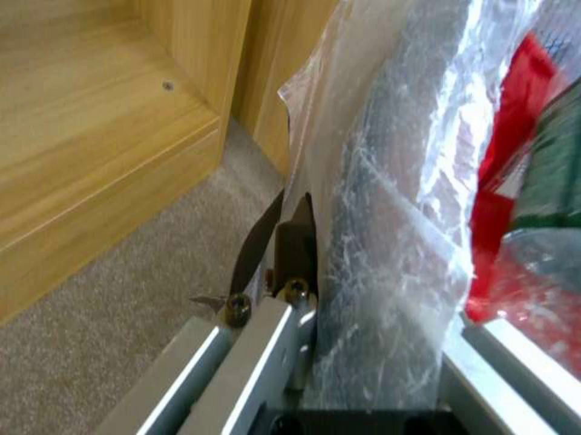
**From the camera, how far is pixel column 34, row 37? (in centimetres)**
Depth: 37.4 cm.

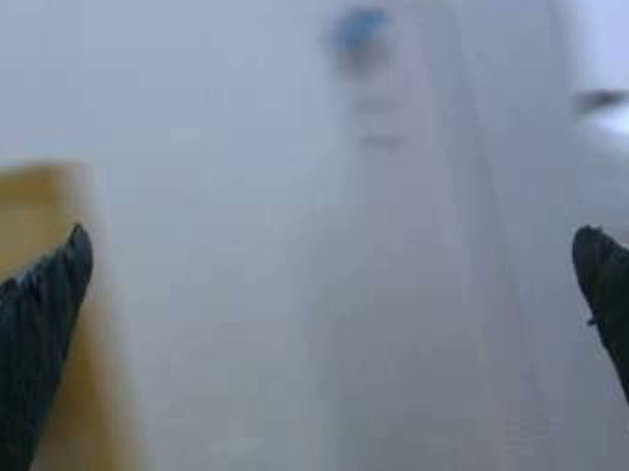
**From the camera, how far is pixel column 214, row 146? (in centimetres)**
Depth: 151.8 cm.

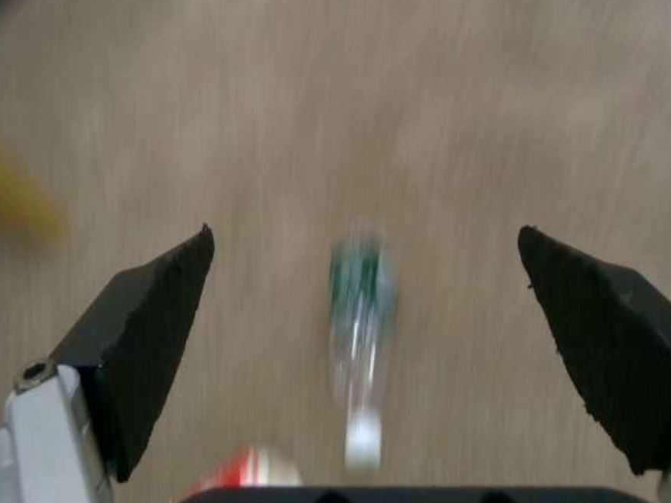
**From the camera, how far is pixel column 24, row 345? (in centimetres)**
Depth: 48.7 cm.

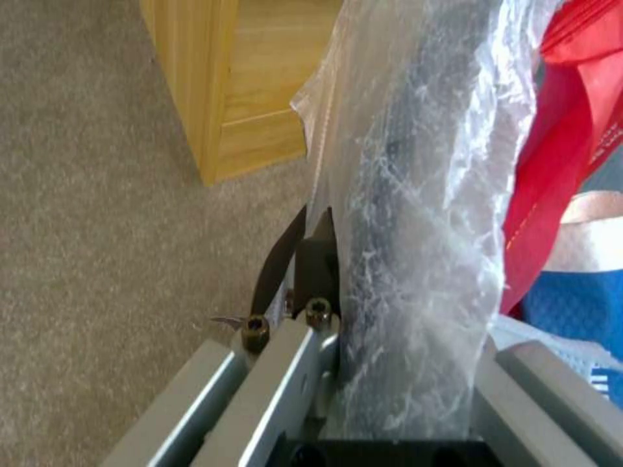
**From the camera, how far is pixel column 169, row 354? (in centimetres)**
Depth: 36.5 cm.

